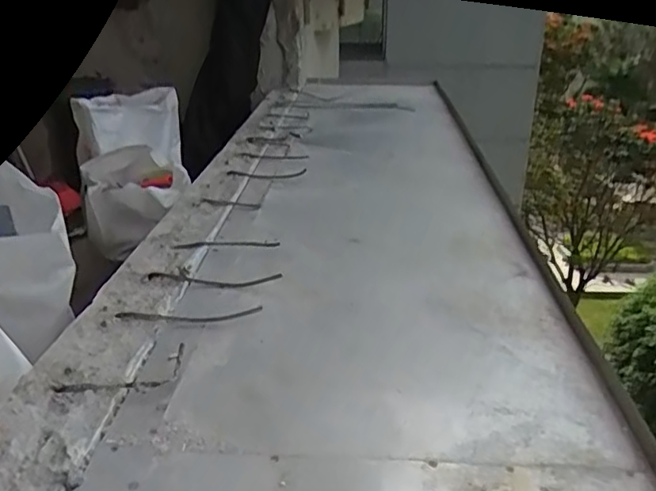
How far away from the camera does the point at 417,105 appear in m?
1.860

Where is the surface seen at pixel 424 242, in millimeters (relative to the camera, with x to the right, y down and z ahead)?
(205, -6, 1260)

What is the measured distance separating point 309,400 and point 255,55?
172.4 cm

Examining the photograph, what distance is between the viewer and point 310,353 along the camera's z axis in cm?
76.7

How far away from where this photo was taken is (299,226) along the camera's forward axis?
45.80 inches

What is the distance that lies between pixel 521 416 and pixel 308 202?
27.14 inches

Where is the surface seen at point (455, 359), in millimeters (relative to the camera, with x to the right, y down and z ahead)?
(166, 150, 775)

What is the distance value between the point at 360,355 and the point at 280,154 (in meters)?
0.855

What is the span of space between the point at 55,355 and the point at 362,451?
0.422 metres

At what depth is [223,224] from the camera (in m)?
1.160

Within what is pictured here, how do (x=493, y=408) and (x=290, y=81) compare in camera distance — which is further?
(x=290, y=81)

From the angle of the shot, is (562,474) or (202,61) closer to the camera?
(562,474)

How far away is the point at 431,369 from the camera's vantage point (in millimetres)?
753

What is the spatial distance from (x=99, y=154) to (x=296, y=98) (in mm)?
795

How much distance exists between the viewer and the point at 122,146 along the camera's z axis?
150.6 cm

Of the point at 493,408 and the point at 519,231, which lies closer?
the point at 493,408

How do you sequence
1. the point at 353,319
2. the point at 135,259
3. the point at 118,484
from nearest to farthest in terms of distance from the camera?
the point at 118,484
the point at 353,319
the point at 135,259

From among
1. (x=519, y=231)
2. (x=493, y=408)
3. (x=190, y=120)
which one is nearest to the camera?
(x=493, y=408)

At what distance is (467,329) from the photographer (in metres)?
0.846

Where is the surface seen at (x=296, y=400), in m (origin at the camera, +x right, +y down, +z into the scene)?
(-0.037, 0.182, 0.697)

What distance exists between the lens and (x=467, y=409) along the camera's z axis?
27.68 inches

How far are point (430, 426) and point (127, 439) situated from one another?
33.9cm

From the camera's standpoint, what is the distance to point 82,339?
794 millimetres
